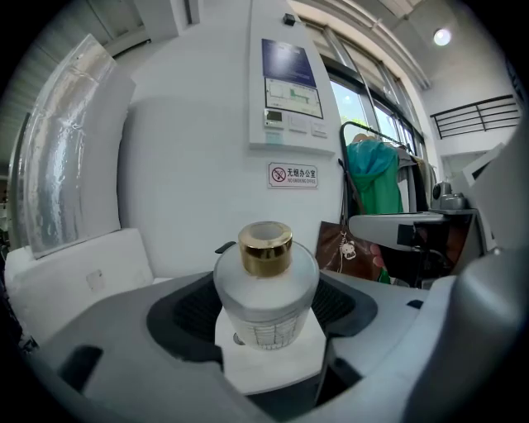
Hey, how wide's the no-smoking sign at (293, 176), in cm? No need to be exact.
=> 11 cm
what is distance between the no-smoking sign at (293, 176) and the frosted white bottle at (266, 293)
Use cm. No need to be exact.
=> 53 cm
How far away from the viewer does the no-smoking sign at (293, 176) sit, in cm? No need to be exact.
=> 54 cm
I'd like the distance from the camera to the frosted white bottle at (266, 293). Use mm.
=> 71 mm
